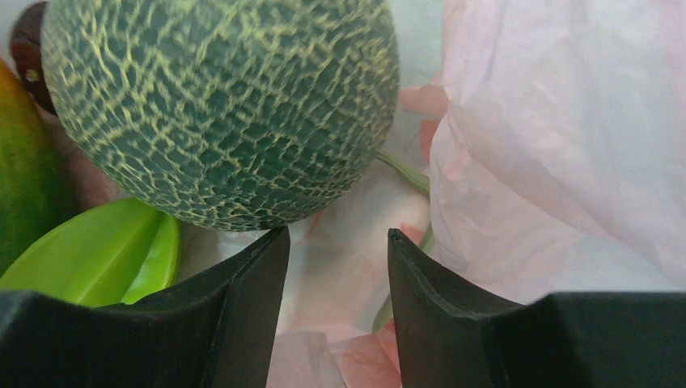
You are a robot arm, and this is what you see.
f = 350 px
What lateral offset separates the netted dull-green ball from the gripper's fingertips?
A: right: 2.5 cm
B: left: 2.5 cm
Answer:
B
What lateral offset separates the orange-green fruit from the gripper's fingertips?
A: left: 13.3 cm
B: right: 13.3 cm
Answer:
A
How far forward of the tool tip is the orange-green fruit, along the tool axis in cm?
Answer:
1.6 cm
